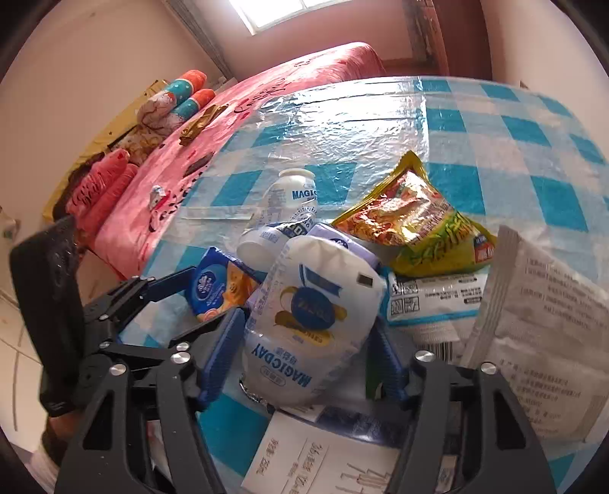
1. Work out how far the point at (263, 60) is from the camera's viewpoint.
In camera coordinates, the point at (263, 60) has a depth of 2094 millimetres.
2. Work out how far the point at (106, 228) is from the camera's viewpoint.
In camera coordinates, the point at (106, 228) has a depth of 1066 millimetres.
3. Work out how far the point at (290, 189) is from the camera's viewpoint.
In camera coordinates, the point at (290, 189) has a depth of 191 millimetres.
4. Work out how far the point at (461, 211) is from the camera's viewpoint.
In camera coordinates, the point at (461, 211) has a depth of 146 millimetres.
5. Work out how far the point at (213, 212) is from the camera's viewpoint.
In camera coordinates, the point at (213, 212) has a depth of 263 millimetres.
